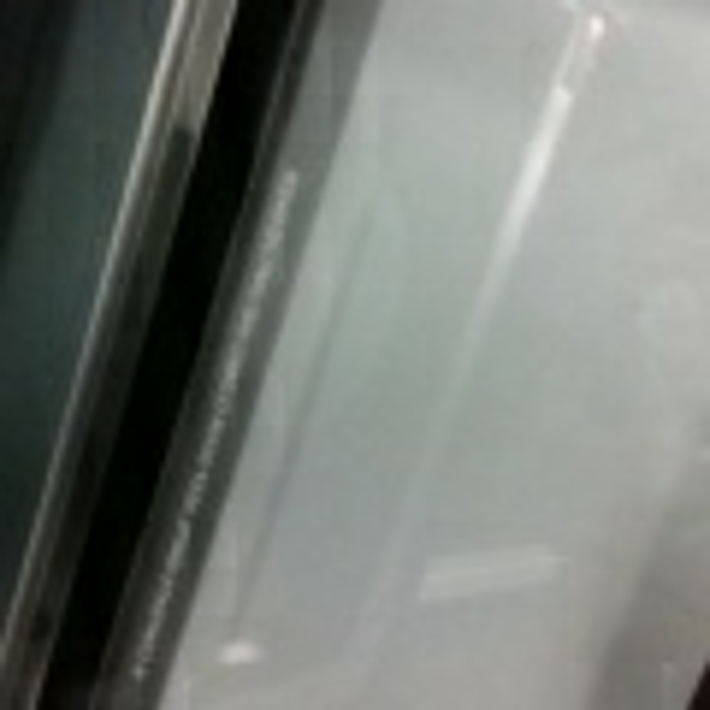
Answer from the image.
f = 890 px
- Which is nearer to us in this shot, the spot at pixel (636, 162) or the spot at pixel (20, 210)?
- The spot at pixel (636, 162).
- Which is nearer to us in this shot, the spot at pixel (665, 423) or the spot at pixel (103, 689)?
- The spot at pixel (665, 423).
- Estimate depth: the spot at pixel (494, 624).
- 218 mm.
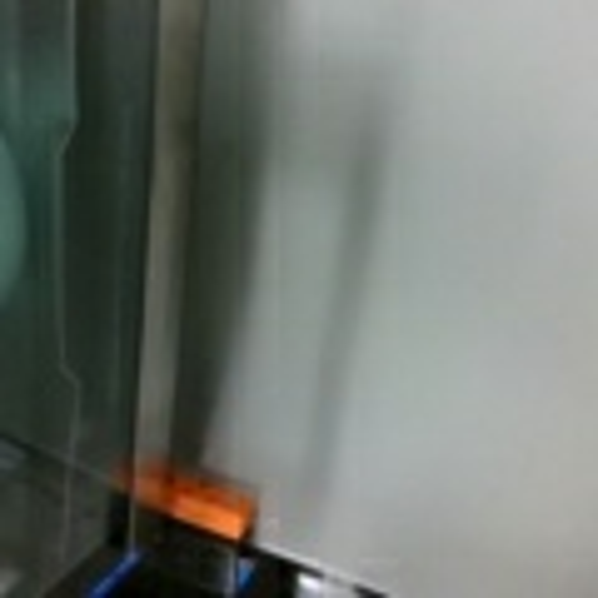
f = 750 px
- Which is nearer to us in this shot, the spot at pixel (291, 520) or the spot at pixel (441, 52)?
- The spot at pixel (441, 52).
- Estimate depth: the spot at pixel (565, 535).
- 334 mm.
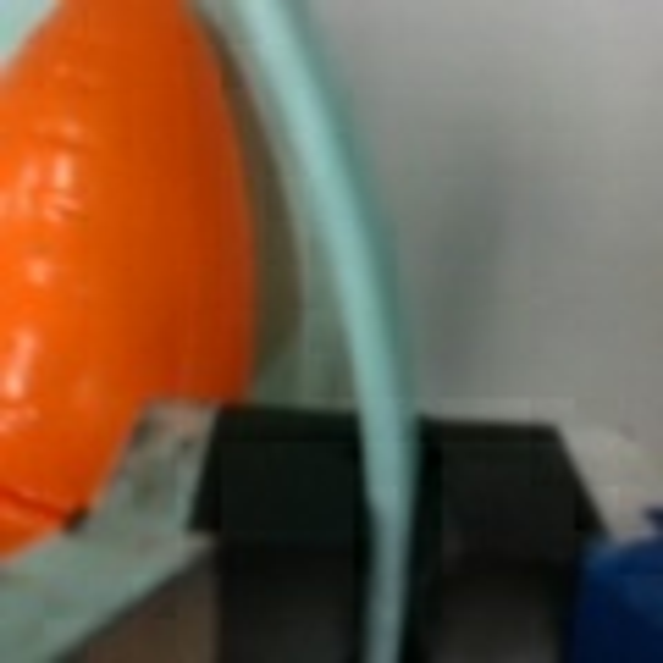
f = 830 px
- Estimate depth: the spot at pixel (483, 157).
- 229 mm.
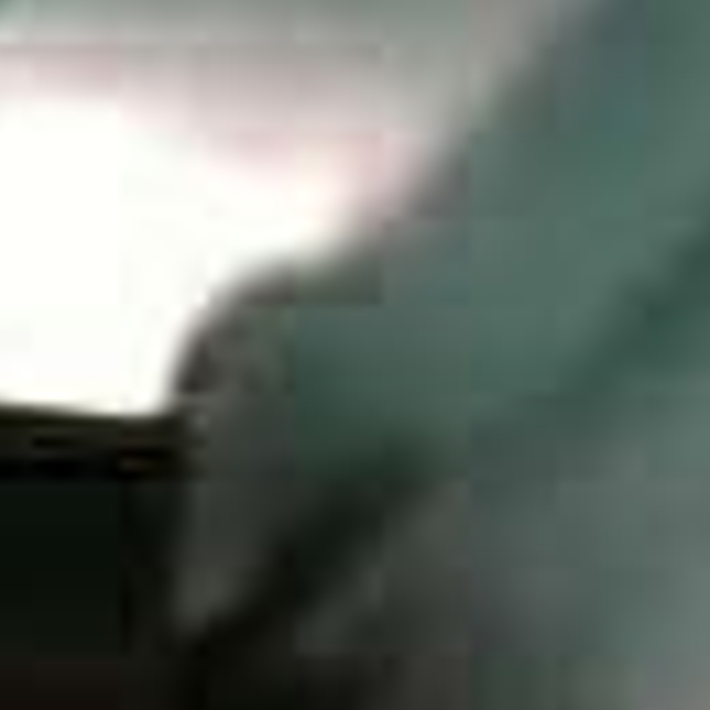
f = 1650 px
- Estimate depth: the spot at pixel (169, 158).
- 121 mm.
